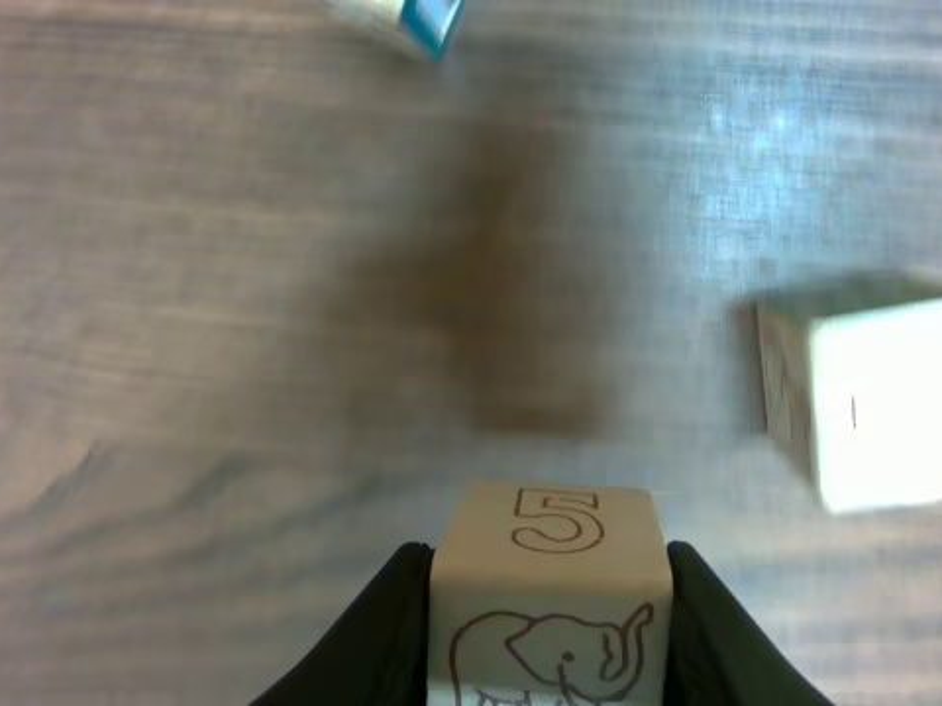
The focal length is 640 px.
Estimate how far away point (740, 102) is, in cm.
12.0
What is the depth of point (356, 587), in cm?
15.0
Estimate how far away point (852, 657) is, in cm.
14.5
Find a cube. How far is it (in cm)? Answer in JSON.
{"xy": [552, 571], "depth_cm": 8.2}
